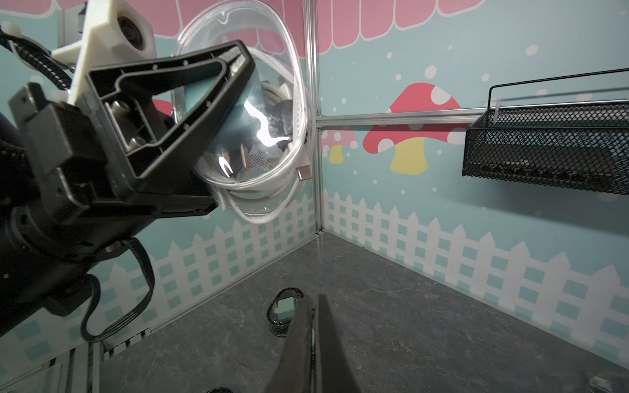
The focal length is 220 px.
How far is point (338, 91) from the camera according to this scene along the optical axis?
772 mm

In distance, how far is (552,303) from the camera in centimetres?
48.1

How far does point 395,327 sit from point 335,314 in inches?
5.39

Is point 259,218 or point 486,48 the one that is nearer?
point 259,218

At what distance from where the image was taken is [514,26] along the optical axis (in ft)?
1.42

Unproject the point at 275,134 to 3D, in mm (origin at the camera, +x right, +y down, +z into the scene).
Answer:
(-18, -27, 114)

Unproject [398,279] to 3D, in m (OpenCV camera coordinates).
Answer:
(0.257, 0.240, 0.633)

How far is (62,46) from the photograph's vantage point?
143 millimetres

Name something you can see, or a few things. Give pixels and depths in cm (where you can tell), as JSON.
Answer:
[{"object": "white cable", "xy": [258, 219]}, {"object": "packed charger", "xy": [238, 115], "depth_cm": 11.3}]

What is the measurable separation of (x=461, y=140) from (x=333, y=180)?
0.45m

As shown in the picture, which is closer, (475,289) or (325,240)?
(475,289)

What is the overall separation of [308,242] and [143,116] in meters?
0.79

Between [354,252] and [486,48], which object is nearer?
[486,48]

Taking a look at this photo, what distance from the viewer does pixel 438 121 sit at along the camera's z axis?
535 mm

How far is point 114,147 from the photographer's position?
99mm

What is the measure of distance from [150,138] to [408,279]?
69.1cm

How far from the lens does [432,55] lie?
54.7 cm

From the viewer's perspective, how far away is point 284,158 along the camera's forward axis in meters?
0.11
